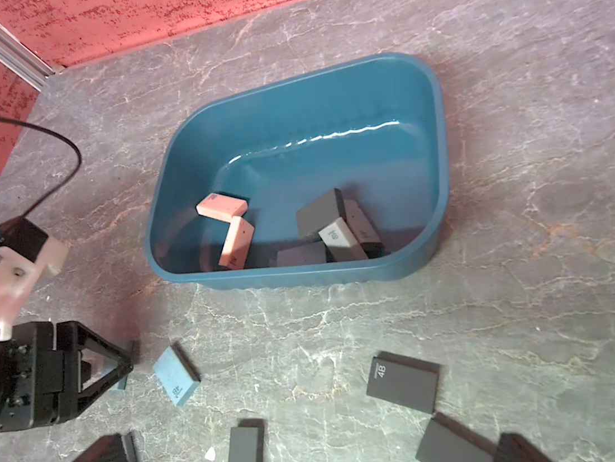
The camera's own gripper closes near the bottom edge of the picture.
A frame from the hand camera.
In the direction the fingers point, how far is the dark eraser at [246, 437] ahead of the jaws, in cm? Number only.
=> 12.9
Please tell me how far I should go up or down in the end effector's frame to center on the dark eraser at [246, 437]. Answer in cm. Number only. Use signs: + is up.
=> -15.8
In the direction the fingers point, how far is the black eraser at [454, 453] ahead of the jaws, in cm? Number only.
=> 9.0
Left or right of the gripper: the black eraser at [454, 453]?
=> right
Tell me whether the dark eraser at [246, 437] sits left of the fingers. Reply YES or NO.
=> YES
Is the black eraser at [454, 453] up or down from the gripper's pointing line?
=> down
